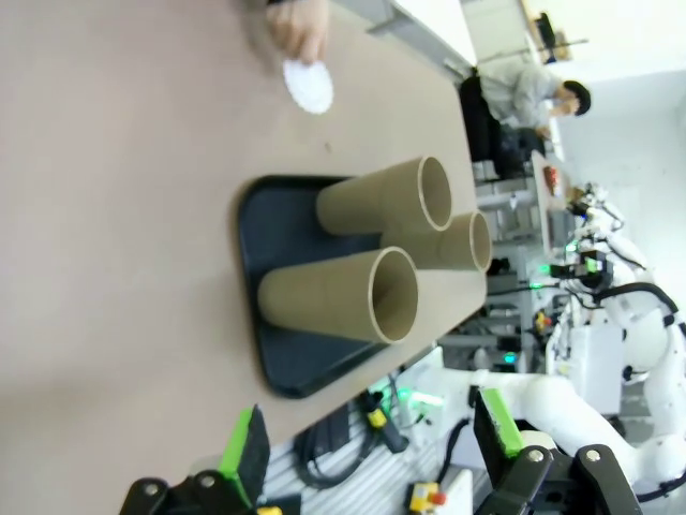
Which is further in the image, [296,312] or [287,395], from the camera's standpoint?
[287,395]

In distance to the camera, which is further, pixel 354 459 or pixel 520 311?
pixel 520 311

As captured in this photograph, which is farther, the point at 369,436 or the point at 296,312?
the point at 369,436

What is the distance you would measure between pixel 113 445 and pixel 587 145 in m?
5.277

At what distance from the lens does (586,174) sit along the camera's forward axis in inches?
162.80

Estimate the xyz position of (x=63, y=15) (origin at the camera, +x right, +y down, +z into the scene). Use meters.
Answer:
(-0.265, -0.236, 0.245)

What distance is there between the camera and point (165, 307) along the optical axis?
339mm

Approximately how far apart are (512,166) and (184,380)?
10.811 ft

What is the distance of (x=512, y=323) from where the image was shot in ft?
7.992

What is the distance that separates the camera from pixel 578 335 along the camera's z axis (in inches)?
83.25

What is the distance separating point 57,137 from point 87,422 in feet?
0.803

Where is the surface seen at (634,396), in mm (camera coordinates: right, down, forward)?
(3445, 1564, 3510)

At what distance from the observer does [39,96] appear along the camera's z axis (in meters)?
0.240

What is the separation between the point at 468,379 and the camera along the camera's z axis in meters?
0.865

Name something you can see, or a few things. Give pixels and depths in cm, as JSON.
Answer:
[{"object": "white scalloped paper coaster", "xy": [308, 84], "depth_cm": 50.7}]

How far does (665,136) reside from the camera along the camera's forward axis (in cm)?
336.8

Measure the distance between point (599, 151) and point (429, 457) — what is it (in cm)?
461.7

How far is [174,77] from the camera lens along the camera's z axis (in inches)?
13.77
